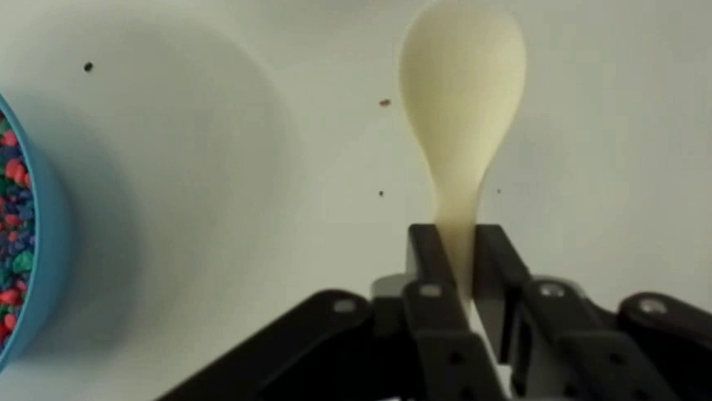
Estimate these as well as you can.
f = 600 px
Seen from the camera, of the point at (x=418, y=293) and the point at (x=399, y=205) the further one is the point at (x=399, y=205).
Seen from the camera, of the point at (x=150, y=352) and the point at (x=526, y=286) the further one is the point at (x=150, y=352).
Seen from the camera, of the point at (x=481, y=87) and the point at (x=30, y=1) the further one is the point at (x=30, y=1).
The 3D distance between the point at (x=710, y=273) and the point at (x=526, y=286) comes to 6.4 inches.
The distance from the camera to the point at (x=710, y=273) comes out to 9.9 inches.
